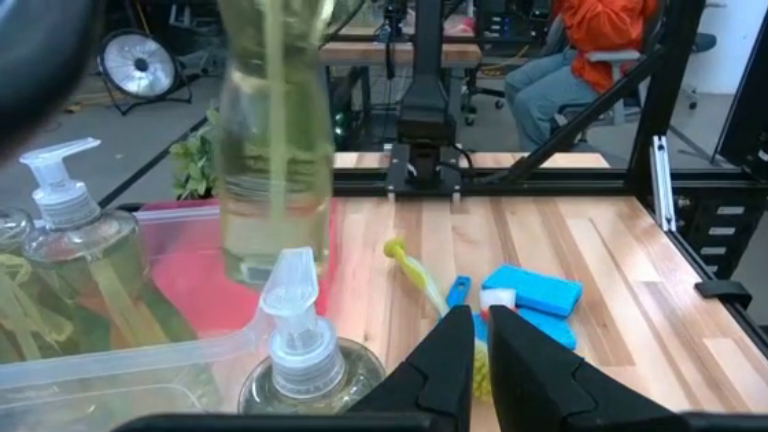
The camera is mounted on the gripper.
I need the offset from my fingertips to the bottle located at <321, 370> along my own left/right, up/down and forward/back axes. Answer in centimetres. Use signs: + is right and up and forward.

(-5.5, -4.4, 4.4)

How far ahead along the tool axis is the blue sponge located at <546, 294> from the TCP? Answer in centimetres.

33.0

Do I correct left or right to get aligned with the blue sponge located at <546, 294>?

right

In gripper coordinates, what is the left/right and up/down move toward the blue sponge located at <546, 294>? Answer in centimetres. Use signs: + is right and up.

(9.9, -14.8)

